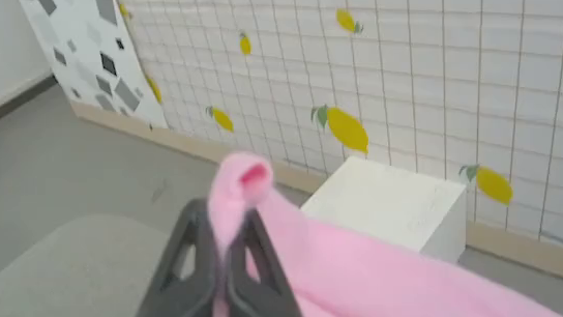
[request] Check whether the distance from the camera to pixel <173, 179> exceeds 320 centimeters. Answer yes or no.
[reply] No
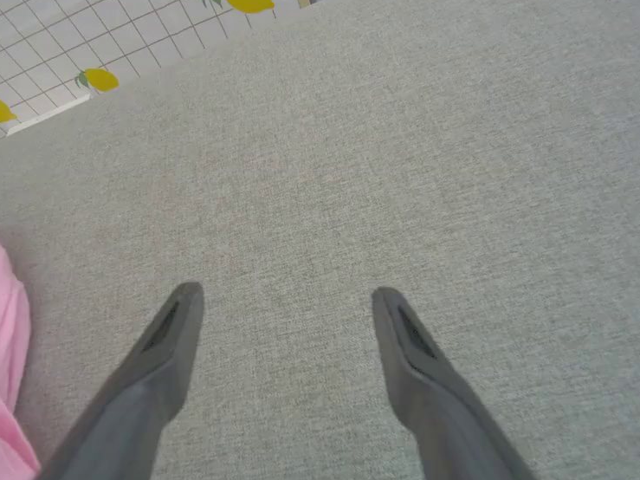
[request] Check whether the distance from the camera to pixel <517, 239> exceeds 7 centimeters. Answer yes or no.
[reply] Yes
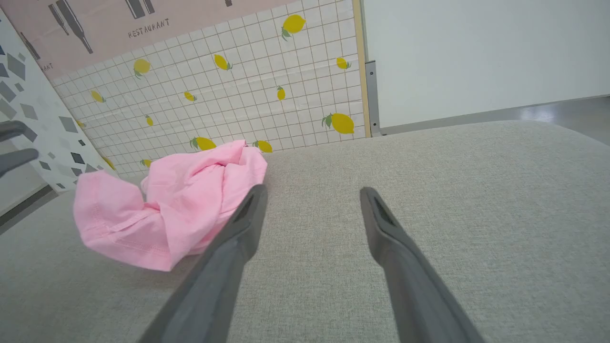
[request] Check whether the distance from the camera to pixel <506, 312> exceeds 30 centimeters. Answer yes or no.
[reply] No
